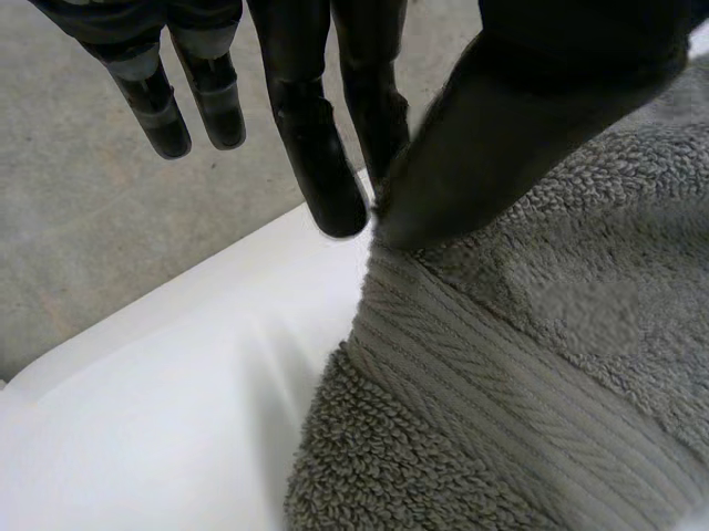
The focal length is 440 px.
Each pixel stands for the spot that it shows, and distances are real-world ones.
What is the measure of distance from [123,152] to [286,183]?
0.201m

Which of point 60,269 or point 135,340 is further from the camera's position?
point 60,269

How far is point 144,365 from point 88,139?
30.5 centimetres

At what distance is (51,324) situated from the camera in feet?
1.793

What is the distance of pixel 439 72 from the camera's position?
24.93 inches

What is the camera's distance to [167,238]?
56.5 centimetres

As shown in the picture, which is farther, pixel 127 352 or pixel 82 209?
pixel 82 209

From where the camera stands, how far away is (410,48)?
0.607 meters

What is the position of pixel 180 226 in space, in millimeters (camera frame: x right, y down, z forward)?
(-229, -56, 566)

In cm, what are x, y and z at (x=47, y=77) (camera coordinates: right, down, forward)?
(-33.7, -20.9, 47.0)

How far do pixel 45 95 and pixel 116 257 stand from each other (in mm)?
195

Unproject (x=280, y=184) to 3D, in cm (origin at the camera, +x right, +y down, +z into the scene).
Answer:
(-10.2, -11.7, 59.7)

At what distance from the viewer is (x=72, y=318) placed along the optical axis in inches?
21.77

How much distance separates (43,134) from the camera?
48.5 centimetres

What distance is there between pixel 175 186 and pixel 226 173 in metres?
0.066

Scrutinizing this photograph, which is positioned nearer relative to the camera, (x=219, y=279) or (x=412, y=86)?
(x=219, y=279)

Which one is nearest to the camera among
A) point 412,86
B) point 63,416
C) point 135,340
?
point 63,416

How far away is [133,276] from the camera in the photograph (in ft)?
1.850

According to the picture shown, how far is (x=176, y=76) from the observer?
20.18 inches

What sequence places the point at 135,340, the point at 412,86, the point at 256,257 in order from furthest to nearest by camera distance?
1. the point at 412,86
2. the point at 256,257
3. the point at 135,340

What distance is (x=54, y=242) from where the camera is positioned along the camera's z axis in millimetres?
521

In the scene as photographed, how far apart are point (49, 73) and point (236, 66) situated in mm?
201

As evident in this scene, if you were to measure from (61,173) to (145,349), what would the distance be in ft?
0.892
